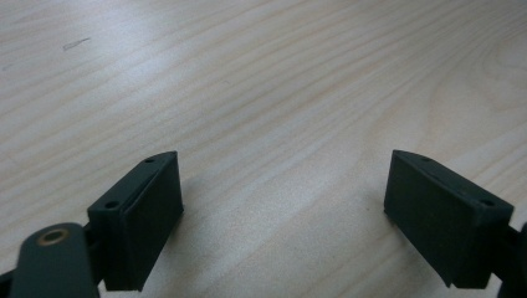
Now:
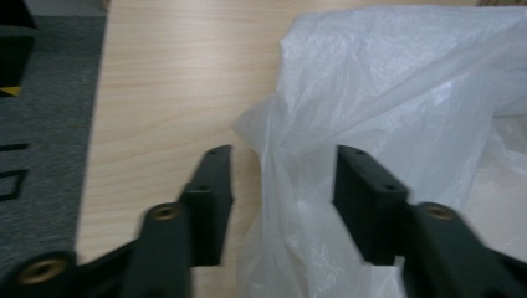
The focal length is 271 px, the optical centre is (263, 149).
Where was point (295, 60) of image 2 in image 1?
out of view
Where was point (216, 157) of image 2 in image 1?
on the gripper
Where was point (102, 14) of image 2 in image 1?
out of view
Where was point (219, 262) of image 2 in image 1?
on the gripper
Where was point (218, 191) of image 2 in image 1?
on the gripper
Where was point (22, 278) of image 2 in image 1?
on the gripper
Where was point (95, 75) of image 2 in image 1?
out of view
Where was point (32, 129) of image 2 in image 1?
out of view
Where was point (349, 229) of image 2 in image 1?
on the gripper
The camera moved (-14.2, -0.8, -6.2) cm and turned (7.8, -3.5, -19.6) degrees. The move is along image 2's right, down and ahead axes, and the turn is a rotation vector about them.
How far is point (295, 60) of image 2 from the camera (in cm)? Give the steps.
In image 1: out of view, so can't triangulate
Depth ~ 21.1 cm
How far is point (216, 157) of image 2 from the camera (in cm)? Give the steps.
In image 1: it moves with the camera, so can't triangulate
Depth ~ 9.3 cm
